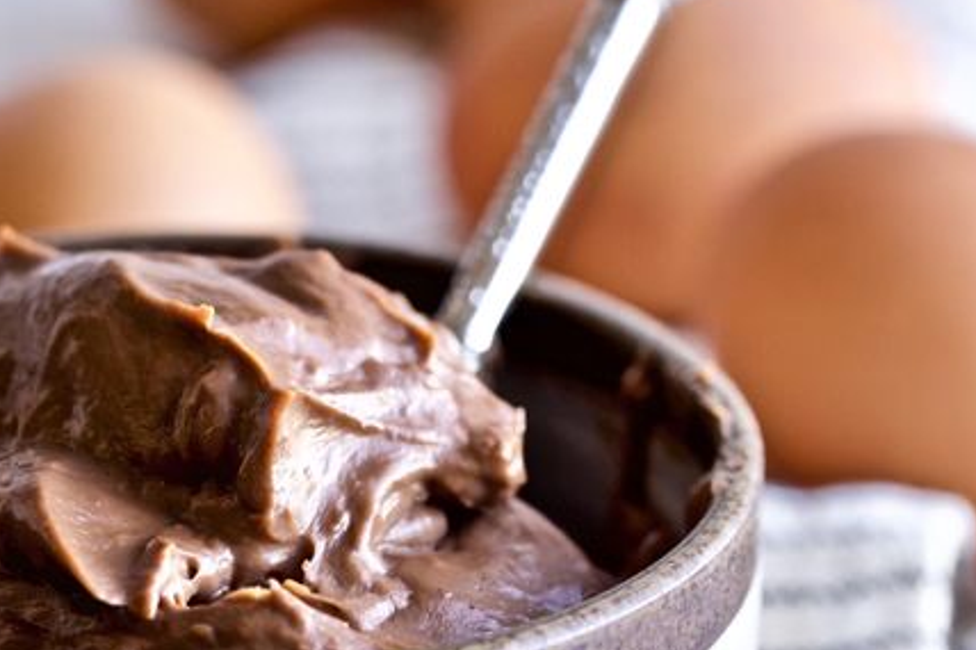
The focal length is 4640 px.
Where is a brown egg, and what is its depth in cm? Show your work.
Location: (685, 110)
Opposite edges: (452, 179), (911, 39)
Size in the image = √((911 − 452)² + (179 − 39)²) = 480 px
True size ≈ 6.1 cm
Depth = focal length × true size ÷ size in the image = 4640 × 6.1 ÷ 480 = 59.0 cm
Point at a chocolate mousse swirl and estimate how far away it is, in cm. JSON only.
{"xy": [165, 477], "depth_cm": 43.4}
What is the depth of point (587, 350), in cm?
47.4
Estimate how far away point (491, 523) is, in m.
0.444
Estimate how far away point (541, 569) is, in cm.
44.0
